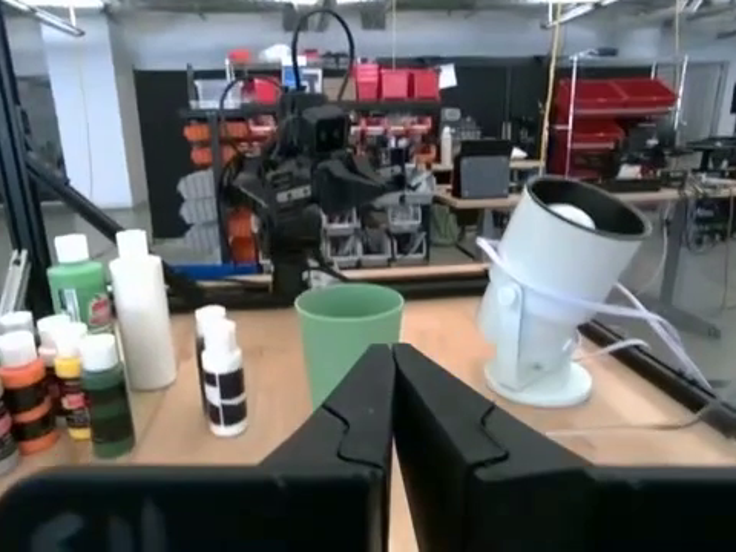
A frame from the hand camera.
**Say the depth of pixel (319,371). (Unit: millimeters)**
It's roughly 384 millimeters from the lens.

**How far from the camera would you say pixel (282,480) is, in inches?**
I'd estimate 1.4 inches.

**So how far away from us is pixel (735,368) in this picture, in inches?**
86.2 inches from the camera.

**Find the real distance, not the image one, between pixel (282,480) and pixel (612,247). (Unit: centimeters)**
About 41.9 centimeters, straight-line.

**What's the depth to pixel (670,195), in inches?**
Depth: 91.8 inches.

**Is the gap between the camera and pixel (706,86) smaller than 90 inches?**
No

